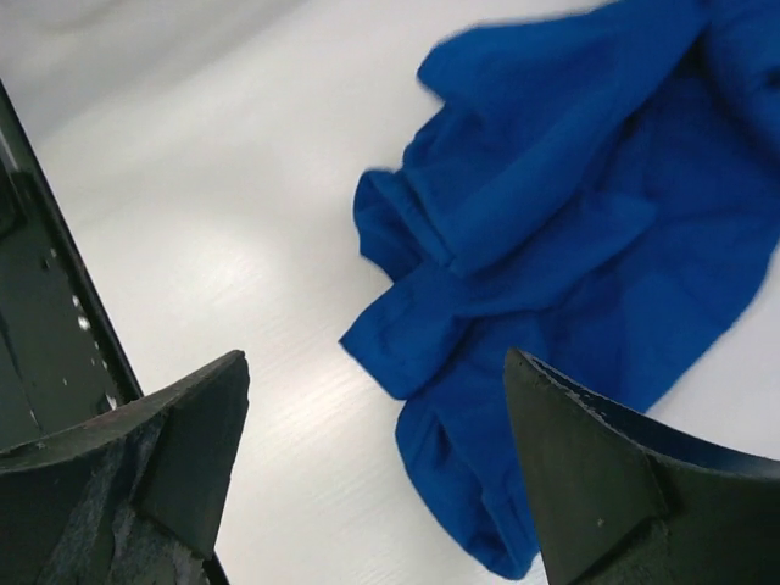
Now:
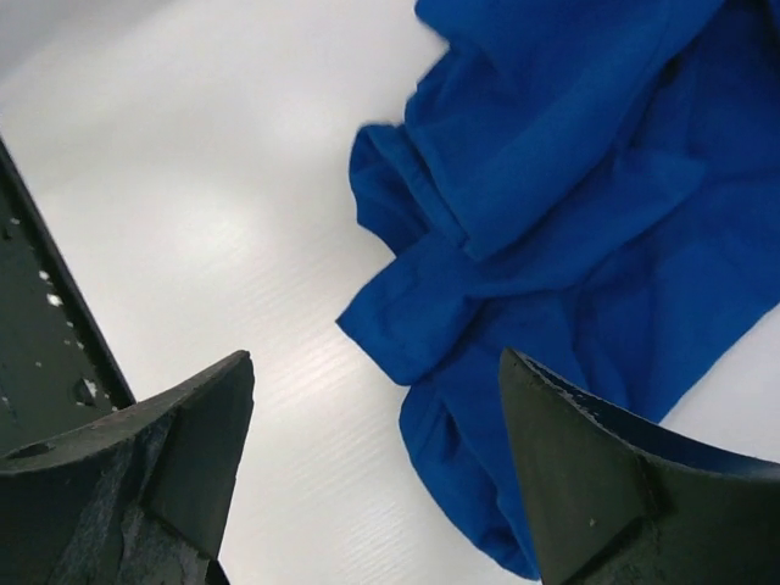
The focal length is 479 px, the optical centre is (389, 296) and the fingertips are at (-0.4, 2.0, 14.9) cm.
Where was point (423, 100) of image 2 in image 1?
[419, 147]
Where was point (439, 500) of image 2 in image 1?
[431, 507]
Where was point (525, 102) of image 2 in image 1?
[508, 151]
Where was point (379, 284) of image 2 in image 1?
[379, 307]
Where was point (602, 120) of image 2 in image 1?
[569, 166]
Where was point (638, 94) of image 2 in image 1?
[600, 146]
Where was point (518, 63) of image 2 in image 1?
[502, 119]
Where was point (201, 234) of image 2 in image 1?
[220, 265]
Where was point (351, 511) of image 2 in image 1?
[349, 519]
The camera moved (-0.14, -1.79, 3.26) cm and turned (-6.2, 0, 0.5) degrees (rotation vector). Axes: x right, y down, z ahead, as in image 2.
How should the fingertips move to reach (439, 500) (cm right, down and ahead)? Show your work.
Match in image 1: (431, 507)
Lens distortion: small
Without the rotation = (431, 507) rotated by (6.2, 0, -0.5) degrees = (431, 447)
Shift in y = 447 - 500 = -53 px
Pixels from centre = 447 - 296 = 151 px
Depth = (focal length × move down - pixels from centre × move ahead) / shift = (479 × (-1.79) - 151 × 3.26) / (-53) = (-857.41 - 492.26) / (-53) = -1349.67 / (-53) = 25.5 cm
Right of the camera = (x - centre x) × depth / focal length = (439 - 389) × 25.5 / 479 = 2.7 cm
Down from the camera = (y - centre y) × depth / focal length = (500 - 296) × 25.5 / 479 = 10.9 cm
Offset = (right, down, depth) - fingertips = (2.7, 10.9, 25.5) - (-0.4, 2.0, 14.9) = (3.1, 8.9, 10.6) cm
If I closed now, would that point be between the fingertips? no
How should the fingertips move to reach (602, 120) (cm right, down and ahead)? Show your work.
Match in image 1: (569, 166)
Lens distortion: small
Without the rotation = (569, 166) rotated by (6.2, 0, -0.5) degrees = (574, 107)
Shift in x = 574 - 602 = -28 px
Pixels from centre = 574 - 389 = 185 px
Depth = (focal length × move right - pixels from centre × move ahead) / shift = (479 × (-0.14) - 185 × 3.26) / (-28) = (-67.06 - 603.1) / (-28) = -670.16 / (-28) = 23.9 cm
Right of the camera = (x - centre x) × depth / focal length = (602 - 389) × 23.9 / 479 = 10.6 cm
Down from the camera = (y - centre y) × depth / focal length = (120 - 296) × 23.9 / 479 = -8.8 cm
Offset = (right, down, depth) - fingertips = (10.6, -8.8, 23.9) - (-0.4, 2.0, 14.9) = (11.0, -10.8, 9.0) cm
If I closed now, would that point be between the fingertips? no
